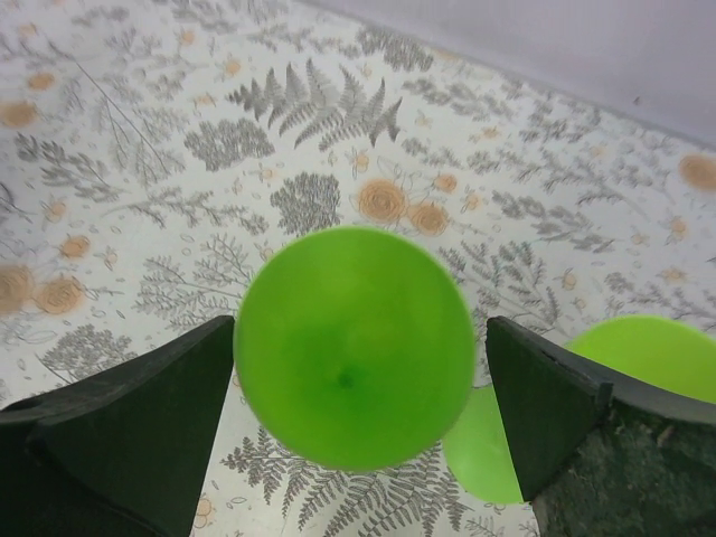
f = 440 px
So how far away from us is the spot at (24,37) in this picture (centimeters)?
That's 40.2 cm.

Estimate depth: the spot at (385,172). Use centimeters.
Approximately 37.1 cm.

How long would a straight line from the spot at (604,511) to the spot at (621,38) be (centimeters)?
Approximately 42.2 cm.

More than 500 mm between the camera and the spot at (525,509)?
Nope

